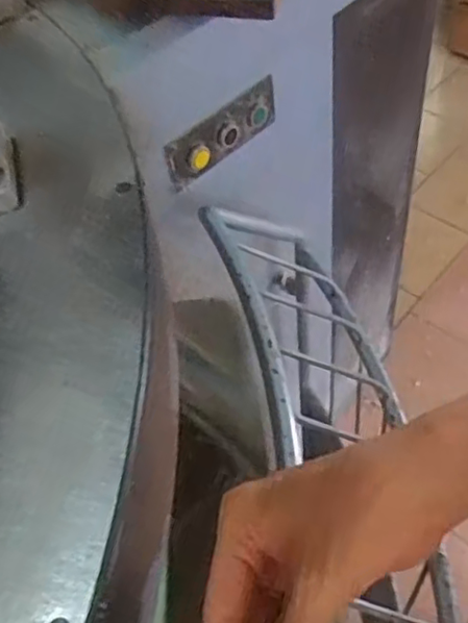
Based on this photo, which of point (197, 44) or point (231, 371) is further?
point (231, 371)

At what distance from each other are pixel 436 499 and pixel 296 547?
0.067m

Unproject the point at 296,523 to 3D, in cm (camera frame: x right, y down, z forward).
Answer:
(2.7, 9.0, 29.1)

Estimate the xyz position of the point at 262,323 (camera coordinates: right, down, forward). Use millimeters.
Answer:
(26, 10, 598)

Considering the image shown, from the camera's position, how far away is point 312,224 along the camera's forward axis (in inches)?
40.42

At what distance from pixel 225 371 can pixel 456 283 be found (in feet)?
3.029

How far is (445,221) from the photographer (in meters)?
2.007

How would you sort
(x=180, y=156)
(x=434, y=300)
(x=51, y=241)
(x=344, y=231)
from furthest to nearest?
(x=434, y=300), (x=344, y=231), (x=180, y=156), (x=51, y=241)

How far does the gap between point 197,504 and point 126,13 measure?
3.364ft

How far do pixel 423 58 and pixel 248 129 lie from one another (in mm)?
399

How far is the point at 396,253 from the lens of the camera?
133.6cm

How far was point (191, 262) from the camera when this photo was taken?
0.822 meters

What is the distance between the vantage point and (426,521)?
29.8 cm

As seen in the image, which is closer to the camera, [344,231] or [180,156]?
[180,156]

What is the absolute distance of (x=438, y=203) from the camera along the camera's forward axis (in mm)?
2048

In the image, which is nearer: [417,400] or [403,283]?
[417,400]

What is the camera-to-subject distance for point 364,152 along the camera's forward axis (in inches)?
41.15

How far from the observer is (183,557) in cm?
127.7

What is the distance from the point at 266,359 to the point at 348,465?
0.942ft

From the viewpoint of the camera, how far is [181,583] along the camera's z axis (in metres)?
1.255

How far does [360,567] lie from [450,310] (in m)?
1.613

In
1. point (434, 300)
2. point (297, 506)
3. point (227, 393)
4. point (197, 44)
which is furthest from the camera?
point (434, 300)

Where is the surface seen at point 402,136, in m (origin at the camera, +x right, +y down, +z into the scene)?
(0.292, -0.301, 1.084)
